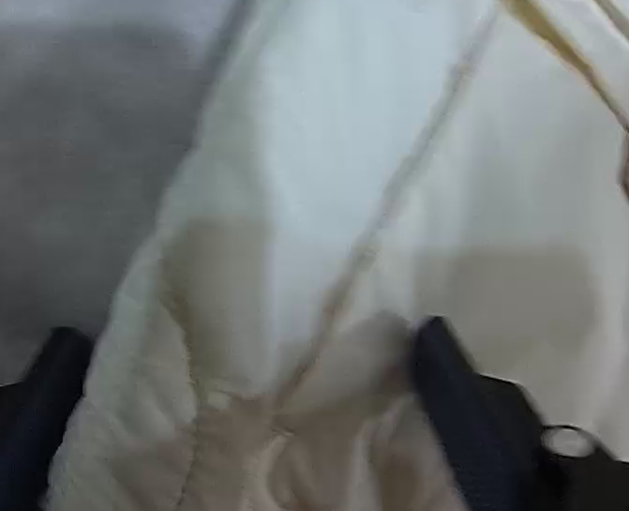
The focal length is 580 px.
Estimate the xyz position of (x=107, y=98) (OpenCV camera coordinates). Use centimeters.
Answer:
(-4.5, -3.3, 11.6)

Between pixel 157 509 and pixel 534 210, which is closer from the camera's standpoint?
pixel 157 509

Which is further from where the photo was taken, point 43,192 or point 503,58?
point 503,58

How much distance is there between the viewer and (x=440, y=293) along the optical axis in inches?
5.11

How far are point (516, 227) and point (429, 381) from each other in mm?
56

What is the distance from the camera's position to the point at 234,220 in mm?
99

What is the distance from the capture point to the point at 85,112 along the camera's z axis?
11.4 centimetres

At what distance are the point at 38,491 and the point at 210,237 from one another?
0.172ft

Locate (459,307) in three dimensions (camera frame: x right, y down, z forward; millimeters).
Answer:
(34, 13, 134)

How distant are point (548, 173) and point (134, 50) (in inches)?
4.39

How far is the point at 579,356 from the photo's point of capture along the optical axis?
15.7 centimetres

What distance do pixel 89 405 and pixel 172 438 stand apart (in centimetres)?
1.6

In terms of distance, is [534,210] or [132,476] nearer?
[132,476]

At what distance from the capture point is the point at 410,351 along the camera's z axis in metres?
0.12

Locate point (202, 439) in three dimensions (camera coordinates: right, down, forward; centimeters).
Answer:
(-1.9, 3.4, 10.0)

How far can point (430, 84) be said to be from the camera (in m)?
0.13

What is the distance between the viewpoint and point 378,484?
0.12 metres

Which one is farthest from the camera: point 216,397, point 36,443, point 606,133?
point 606,133

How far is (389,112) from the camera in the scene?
0.386 feet

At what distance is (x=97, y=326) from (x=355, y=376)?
0.06 m

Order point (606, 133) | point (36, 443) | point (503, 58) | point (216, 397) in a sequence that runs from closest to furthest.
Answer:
point (36, 443)
point (216, 397)
point (503, 58)
point (606, 133)

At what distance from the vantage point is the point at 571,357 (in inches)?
6.09
